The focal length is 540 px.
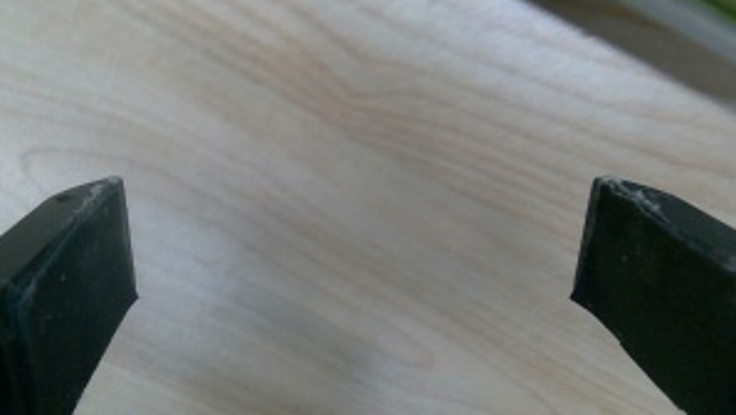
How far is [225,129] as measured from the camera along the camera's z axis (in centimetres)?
13.3

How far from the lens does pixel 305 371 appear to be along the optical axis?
15.8 centimetres

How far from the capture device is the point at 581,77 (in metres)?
0.137

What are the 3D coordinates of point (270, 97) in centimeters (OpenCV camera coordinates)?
(-2.4, -2.7, 13.2)

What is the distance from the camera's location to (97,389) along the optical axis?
0.508 feet

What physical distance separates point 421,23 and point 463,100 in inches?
0.86

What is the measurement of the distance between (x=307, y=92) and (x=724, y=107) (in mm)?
104

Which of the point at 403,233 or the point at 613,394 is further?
the point at 613,394

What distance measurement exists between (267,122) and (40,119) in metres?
0.058

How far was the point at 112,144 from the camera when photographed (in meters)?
0.132

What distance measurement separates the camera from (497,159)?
5.60 inches

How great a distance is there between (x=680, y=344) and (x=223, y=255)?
106 mm

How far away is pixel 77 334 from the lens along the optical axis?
72mm

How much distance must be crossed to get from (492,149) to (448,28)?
1.29 inches

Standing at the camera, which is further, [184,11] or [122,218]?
[184,11]

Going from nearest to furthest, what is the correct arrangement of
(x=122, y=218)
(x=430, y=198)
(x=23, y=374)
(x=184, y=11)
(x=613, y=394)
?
1. (x=23, y=374)
2. (x=122, y=218)
3. (x=184, y=11)
4. (x=430, y=198)
5. (x=613, y=394)

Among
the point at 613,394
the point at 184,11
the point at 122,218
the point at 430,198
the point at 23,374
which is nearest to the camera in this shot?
the point at 23,374

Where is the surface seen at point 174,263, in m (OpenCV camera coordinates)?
(-0.053, 0.015, 0.144)

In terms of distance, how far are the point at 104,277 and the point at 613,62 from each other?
0.407ft

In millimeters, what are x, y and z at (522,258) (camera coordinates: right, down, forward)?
(42, 14, 152)

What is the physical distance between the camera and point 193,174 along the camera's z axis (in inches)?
5.36

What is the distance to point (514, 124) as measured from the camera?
0.139m

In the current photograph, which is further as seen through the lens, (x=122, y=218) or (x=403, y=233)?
(x=403, y=233)
